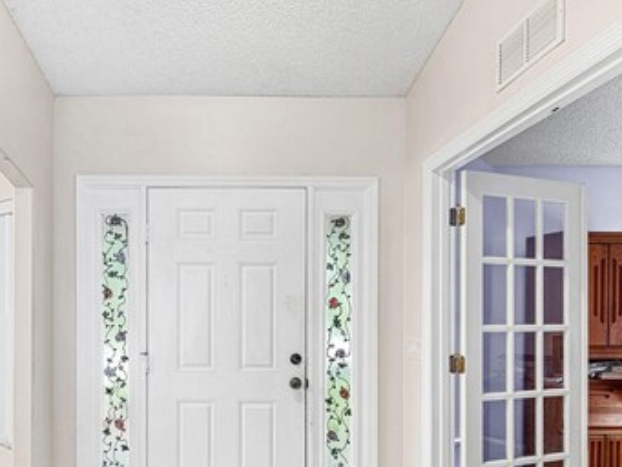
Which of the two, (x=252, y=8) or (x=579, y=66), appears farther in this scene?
(x=252, y=8)

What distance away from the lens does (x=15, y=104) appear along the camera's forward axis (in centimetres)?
333

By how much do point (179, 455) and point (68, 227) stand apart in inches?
59.1

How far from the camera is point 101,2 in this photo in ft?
10.6

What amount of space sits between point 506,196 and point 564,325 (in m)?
0.80

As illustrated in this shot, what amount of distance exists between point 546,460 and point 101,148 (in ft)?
10.1

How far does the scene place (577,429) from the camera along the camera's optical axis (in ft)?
12.5

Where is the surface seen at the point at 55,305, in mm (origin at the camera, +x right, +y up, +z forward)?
(-1507, -423, 3851)

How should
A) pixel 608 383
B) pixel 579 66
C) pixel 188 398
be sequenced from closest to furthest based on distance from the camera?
pixel 579 66 → pixel 188 398 → pixel 608 383

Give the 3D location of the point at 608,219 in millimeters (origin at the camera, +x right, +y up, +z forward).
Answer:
(2273, 90, 5443)

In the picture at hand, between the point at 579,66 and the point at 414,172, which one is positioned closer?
the point at 579,66

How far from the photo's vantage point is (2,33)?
3.19 meters

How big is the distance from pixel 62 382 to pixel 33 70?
5.79 ft

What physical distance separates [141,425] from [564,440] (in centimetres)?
239

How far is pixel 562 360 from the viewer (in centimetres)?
381

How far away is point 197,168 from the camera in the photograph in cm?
400

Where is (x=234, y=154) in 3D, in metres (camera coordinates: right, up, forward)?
(-0.46, 0.47, 4.03)

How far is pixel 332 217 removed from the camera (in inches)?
160

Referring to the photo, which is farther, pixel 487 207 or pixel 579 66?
pixel 487 207

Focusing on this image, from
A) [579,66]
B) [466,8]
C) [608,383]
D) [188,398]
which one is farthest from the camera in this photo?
[608,383]

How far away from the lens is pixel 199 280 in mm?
3952

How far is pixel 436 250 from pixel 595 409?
2202 millimetres

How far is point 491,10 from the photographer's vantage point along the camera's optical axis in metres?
2.95
